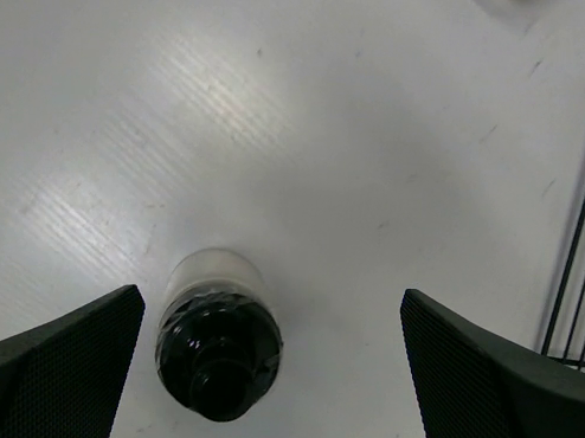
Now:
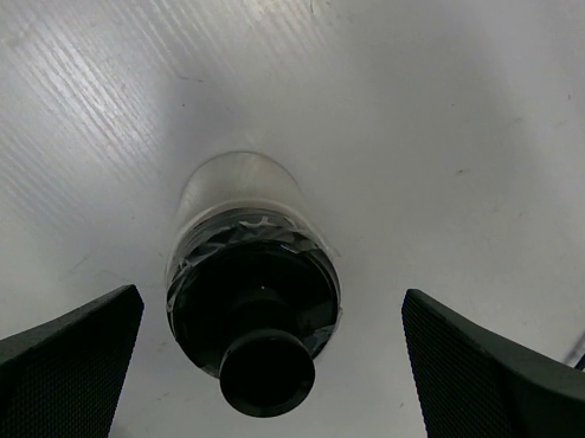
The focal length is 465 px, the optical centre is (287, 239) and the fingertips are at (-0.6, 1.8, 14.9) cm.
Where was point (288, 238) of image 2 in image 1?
[229, 298]
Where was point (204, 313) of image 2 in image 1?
[181, 364]
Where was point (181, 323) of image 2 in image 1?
[172, 383]
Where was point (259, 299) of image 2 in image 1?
[217, 344]
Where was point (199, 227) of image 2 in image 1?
[171, 306]
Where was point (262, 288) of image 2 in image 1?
[221, 338]
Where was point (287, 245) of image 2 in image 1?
[229, 303]
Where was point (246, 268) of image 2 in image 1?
[204, 324]
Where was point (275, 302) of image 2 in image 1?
[228, 344]
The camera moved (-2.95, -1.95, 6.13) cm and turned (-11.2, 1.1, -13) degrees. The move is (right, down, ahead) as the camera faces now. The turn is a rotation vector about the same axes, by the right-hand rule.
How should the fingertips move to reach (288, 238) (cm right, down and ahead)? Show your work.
In image 1: (229, 298)
Lens distortion: small
Without the rotation = (229, 298) rotated by (11.2, -1.1, 13) degrees = (219, 192)
Shift in x = 219 - 288 = -69 px
Pixels from centre = 219 - 287 = -68 px
Depth = (focal length * move right - pixels from centre * move ahead) / shift = (465 * (-2.95) - (-68) * 6.13) / (-69) = (-1371.75 - (-416.84)) / (-69) = -954.91 / (-69) = 13.8 cm
Right of the camera = (x - centre x) * depth / focal length = (288 - 287) * 13.8 / 465 = 0.0 cm
Down from the camera = (y - centre y) * depth / focal length = (238 - 239) * 13.8 / 465 = 0.0 cm
From the fingertips = (right, down, depth) - fingertips = (0.0, 0.0, 13.8) - (-0.6, 1.8, 14.9) = (0.6, -1.8, -1.1) cm
Is that point where the fingertips would close? no
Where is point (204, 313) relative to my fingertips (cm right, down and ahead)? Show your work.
In image 1: (181, 364)
Lens distortion: small
Without the rotation = (181, 364) rotated by (11.2, -1.1, 13) degrees = (160, 244)
Shift in y = 244 - 313 = -69 px
Pixels from centre = 244 - 239 = 5 px
Depth = (focal length * move down - pixels from centre * move ahead) / shift = (465 * (-1.95) - 5 * 6.13) / (-69) = (-906.75 - 30.65) / (-69) = -937.4 / (-69) = 13.6 cm
Right of the camera = (x - centre x) * depth / focal length = (204 - 287) * 13.6 / 465 = -2.4 cm
Down from the camera = (y - centre y) * depth / focal length = (313 - 239) * 13.6 / 465 = 2.2 cm
From the fingertips = (right, down, depth) - fingertips = (-2.4, 2.2, 13.6) - (-0.6, 1.8, 14.9) = (-1.8, 0.4, -1.3) cm
Is that point where the fingertips would close? yes
